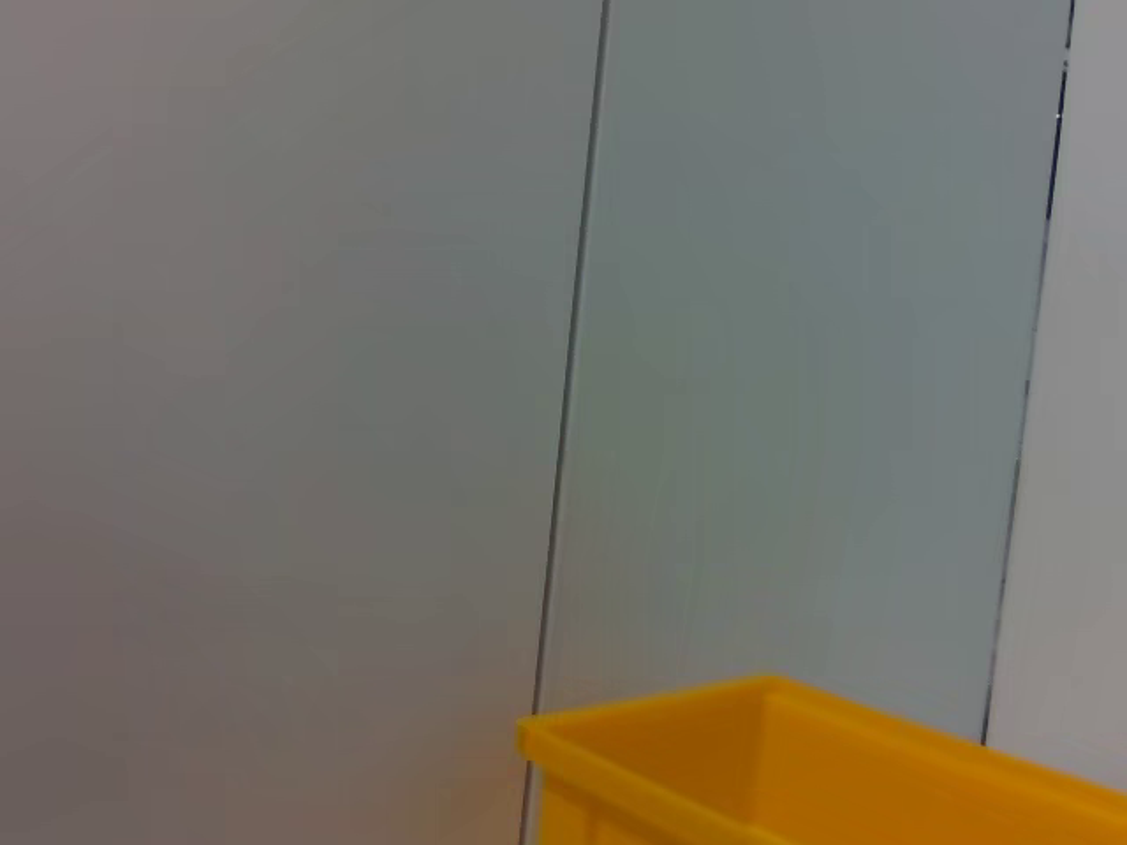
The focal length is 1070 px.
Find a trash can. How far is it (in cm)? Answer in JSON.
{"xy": [765, 761], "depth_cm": 43.9}
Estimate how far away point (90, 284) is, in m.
0.307
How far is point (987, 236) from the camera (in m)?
0.652
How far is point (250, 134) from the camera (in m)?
0.333
